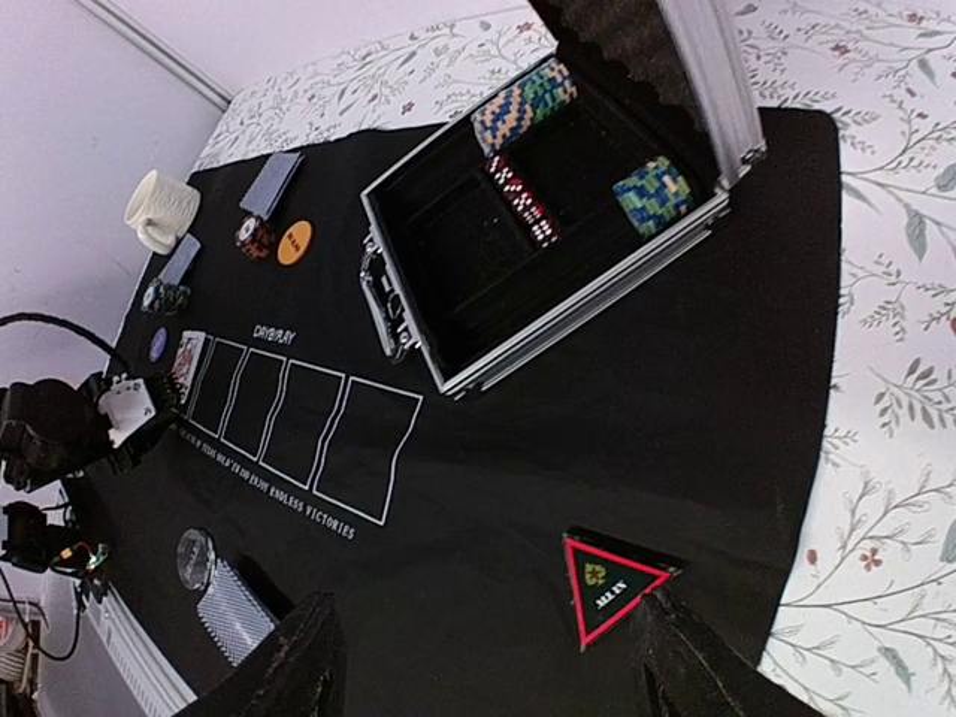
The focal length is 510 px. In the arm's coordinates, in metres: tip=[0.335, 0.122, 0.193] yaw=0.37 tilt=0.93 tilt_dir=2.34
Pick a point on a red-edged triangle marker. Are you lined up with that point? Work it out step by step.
Red-edged triangle marker: pixel (608, 583)
Where the gripper would land if lowered vertically: (644, 569)
Offset right in the picture ≈ -0.020 m
Offset up in the picture ≈ -0.006 m
Picture right, in the arm's axes = (cos(yaw), sin(yaw)) = (cos(0.37), sin(0.37)) = (0.932, 0.362)
Picture up, in the arm's axes = (-sin(yaw), cos(yaw)) = (-0.362, 0.932)
Move = offset right × picture right + offset up × picture up = -0.020 × (0.932, 0.362) + (-0.006) × (-0.362, 0.932) = (-0.016, -0.013) m
Target = tip + move = (0.335, 0.122) + (-0.016, -0.013) = (0.319, 0.109) m
Length of the move = √((-0.016)² + (-0.013)²) = 0.021 m
Lined up (within 0.02 m)? 0.021 ≥ 0.02, so no
